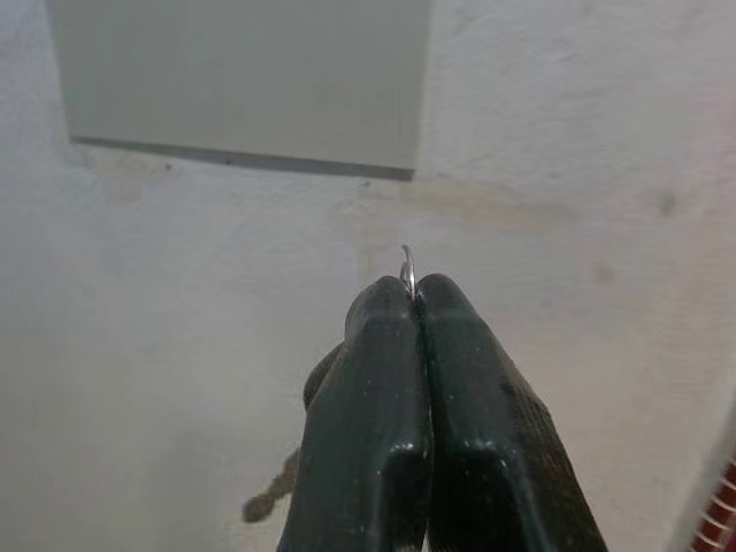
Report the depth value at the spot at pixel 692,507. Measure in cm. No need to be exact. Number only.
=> 39
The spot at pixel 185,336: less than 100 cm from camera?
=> yes
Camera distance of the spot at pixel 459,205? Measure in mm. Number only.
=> 343
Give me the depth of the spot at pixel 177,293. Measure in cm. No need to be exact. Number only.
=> 41
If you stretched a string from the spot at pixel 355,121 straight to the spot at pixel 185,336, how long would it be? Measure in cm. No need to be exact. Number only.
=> 25
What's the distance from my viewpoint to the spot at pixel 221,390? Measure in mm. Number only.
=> 441
